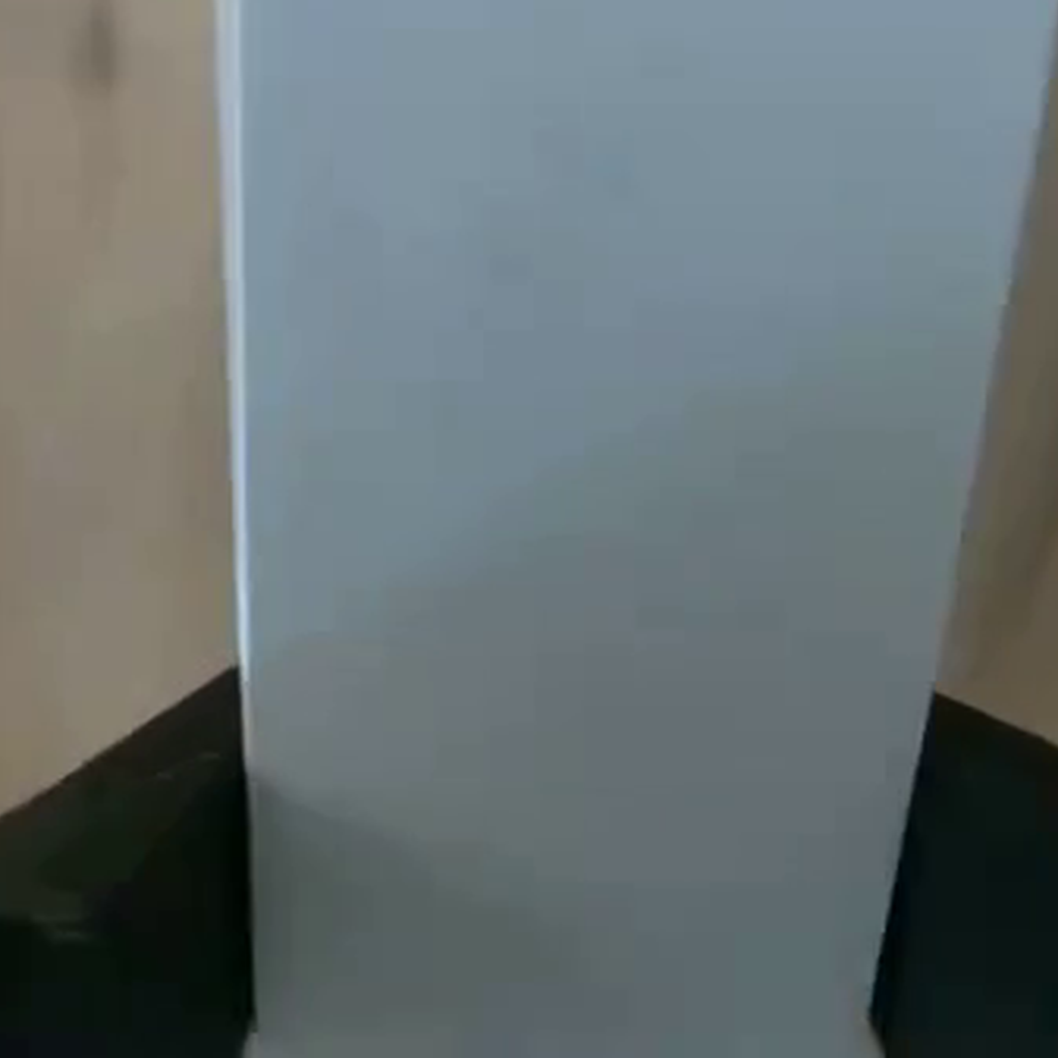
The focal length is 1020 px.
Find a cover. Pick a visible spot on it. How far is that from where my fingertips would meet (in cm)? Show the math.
Where the fingertips would meet: pixel (535, 679), depth ~ 11.0 cm
Cover: pixel (623, 400), depth ~ 6.5 cm
Forward = object depth - fingertip depth = 6.5 - 11.0 = -4.5 cm
Right of the fingertips ~ 0.1 cm
Down from the fingertips ~ -2.5 cm
Straight-line distance = sqrt(forward**2 + right**2 + down**2) = sqrt((-4.5)**2 + 0.1**2 + (-2.5)**2) = 5.1 cm
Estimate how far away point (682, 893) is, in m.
0.08
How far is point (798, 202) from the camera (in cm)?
6.1
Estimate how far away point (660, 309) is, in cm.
6.3
